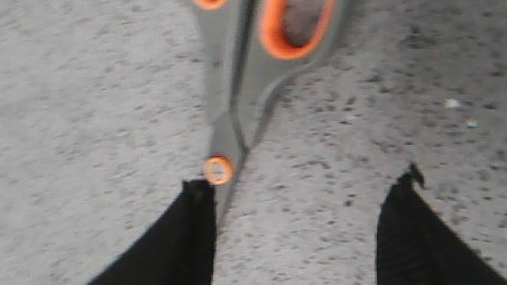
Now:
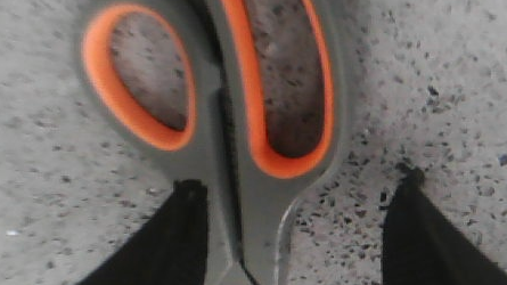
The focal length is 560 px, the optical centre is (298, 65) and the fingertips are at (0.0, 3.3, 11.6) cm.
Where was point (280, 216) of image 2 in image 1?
[267, 86]
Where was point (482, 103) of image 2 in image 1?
[450, 51]
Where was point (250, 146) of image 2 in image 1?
[262, 24]
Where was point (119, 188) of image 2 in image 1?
[168, 28]
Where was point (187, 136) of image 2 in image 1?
[221, 2]
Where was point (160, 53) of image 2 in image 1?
out of view
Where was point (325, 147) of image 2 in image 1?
[313, 44]
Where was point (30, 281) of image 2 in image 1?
[94, 76]
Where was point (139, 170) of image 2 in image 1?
[185, 19]
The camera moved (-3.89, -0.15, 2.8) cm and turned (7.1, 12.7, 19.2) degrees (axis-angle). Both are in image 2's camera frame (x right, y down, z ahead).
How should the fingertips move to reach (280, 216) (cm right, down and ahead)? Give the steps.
In image 1: (267, 86)
Lens distortion: small
With the camera's turn undone = (267, 86) rotated by (-7.1, -12.7, -19.2) degrees = (161, 188)
Parallax in x = 161 − 280 = -119 px
Pixels from centre = 161 − 298 = -137 px
Depth = (focal length × move right − pixels from centre × move ahead) ÷ parallax = (560 × (-3.89) − (-137) × 2.8) ÷ (-119) = (-2178.4 − (-383.6)) ÷ (-119) = -1794.8 ÷ (-119) = 15.1 cm
Right of the camera = (x − centre x) × depth ÷ focal length = (280 − 298) × 15.1 ÷ 560 = -0.5 cm
Down from the camera = (y − centre y) × depth ÷ focal length = (216 − 65) × 15.1 ÷ 560 = 4.1 cm
Offset = (right, down, depth) − fingertips = (-0.5, 4.1, 15.1) − (0.0, 3.3, 11.6) = (-0.5, 0.8, 3.5) cm
If I closed now, would that point be between the fingertips? no
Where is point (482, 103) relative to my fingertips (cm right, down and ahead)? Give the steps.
In image 1: (450, 51)
Lens distortion: small
With the camera's turn undone = (450, 51) rotated by (-7.1, -12.7, -19.2) degrees = (323, 91)
Parallax in x = 323 − 482 = -159 px
Pixels from centre = 323 − 298 = 25 px
Depth = (focal length × move right − pixels from centre × move ahead) ÷ parallax = (560 × (-3.89) − 25 × 2.8) ÷ (-159) = (-2178.4 − 70) ÷ (-159) = -2248.4 ÷ (-159) = 14.1 cm
Right of the camera = (x − centre x) × depth ÷ focal length = (482 − 298) × 14.1 ÷ 560 = 4.6 cm
Down from the camera = (y − centre y) × depth ÷ focal length = (103 − 65) × 14.1 ÷ 560 = 1.0 cm
Offset = (right, down, depth) − fingertips = (4.6, 1.0, 14.1) − (0.0, 3.3, 11.6) = (4.6, -2.3, 2.5) cm
If I closed now, would that point be between the fingertips? no
